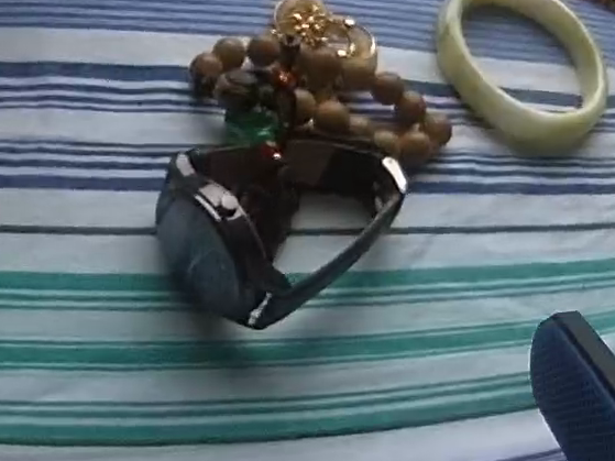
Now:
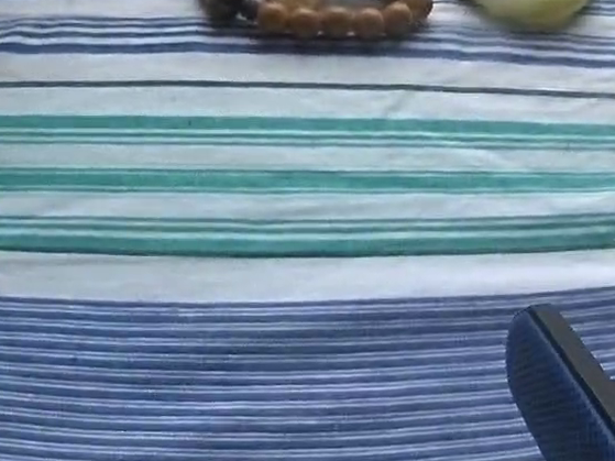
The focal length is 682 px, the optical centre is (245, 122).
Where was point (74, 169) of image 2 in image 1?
[70, 343]
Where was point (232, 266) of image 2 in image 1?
[263, 452]
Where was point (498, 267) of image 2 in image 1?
[525, 425]
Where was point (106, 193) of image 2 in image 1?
[111, 372]
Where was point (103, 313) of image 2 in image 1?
out of view
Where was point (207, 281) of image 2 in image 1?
out of view
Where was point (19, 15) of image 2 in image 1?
out of view
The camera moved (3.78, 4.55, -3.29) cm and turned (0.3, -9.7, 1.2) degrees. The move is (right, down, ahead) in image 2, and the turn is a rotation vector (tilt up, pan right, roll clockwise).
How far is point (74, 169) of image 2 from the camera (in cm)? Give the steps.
Same point in image 1: (70, 343)
Lens distortion: too large to triangulate
Depth ≈ 20.9 cm
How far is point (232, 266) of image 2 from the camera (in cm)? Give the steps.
Same point in image 1: (263, 452)
Lens distortion: too large to triangulate
Depth ≈ 19.3 cm
